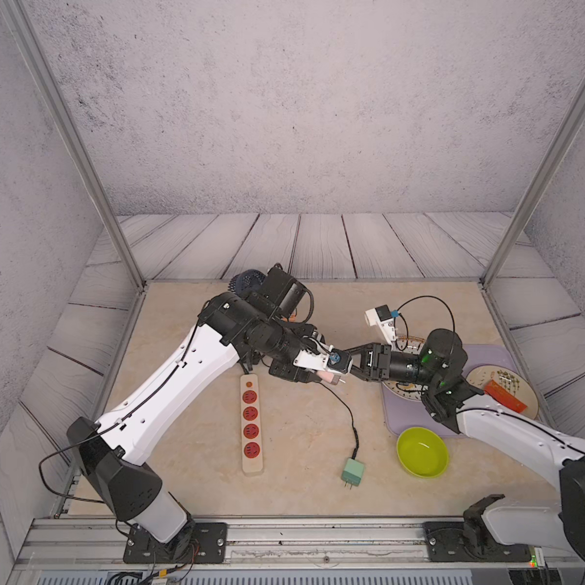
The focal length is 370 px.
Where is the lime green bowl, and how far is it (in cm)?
(423, 454), 86.6 cm
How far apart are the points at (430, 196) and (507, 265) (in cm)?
37.8
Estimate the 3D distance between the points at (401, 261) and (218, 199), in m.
0.61
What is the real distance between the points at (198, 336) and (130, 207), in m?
0.75
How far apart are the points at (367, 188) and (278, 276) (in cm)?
58.6
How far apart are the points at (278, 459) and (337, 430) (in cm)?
15.9
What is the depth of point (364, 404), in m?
0.95
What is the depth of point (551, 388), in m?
0.98
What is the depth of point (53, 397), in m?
0.83
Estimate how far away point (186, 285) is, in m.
1.24
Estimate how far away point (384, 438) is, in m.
0.89
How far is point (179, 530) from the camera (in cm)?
63.5
